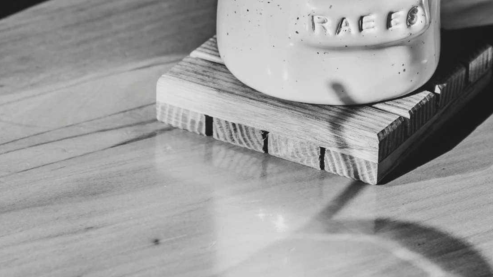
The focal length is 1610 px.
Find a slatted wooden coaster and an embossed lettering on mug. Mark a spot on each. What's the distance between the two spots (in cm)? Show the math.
Slatted wooden coaster: at (314, 124), depth ≈ 58.6 cm
Embossed lettering on mug: at (366, 27), depth ≈ 58.2 cm
Gap across the image ≈ 4.0 cm
Depth gap = 58.6 - 58.2 = 0.4 cm
Distance = √(gap across the image² + depth gap²) = √(4.0² + 0.4²) = 4.0 cm
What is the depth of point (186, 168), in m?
0.591
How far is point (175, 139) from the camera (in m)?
0.609
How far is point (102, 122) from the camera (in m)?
0.621
